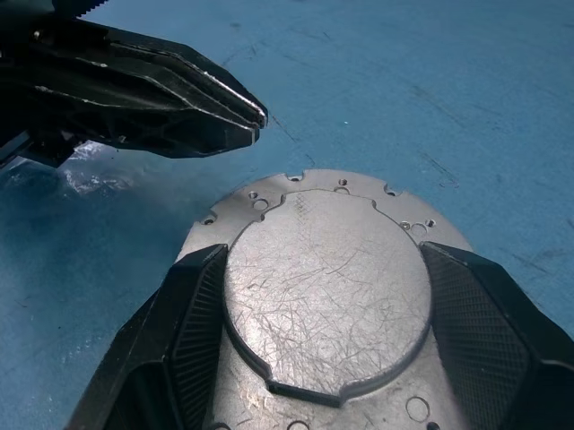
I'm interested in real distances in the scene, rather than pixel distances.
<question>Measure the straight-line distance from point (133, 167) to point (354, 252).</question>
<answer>roughly 130 mm</answer>
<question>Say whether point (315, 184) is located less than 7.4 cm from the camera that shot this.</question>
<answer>no</answer>
